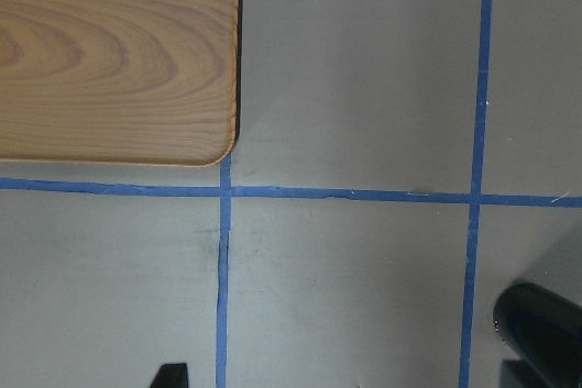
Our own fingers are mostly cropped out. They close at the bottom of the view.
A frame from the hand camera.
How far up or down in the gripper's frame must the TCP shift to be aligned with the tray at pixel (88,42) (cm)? The up/down offset of the tray at pixel (88,42) from the tool axis, in the end effector's frame, is 16.4 cm up.
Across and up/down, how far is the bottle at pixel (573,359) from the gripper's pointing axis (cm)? Aligning the claw with the bottle at pixel (573,359) in the gripper's frame takes 18.2 cm right and 8.5 cm down.
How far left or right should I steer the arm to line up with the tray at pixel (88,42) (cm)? 21.5 cm left to line up with the tray at pixel (88,42).
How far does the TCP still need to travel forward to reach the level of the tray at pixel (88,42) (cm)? 34.1 cm or so.
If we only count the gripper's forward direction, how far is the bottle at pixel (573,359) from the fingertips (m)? About 0.194 m, forward only.
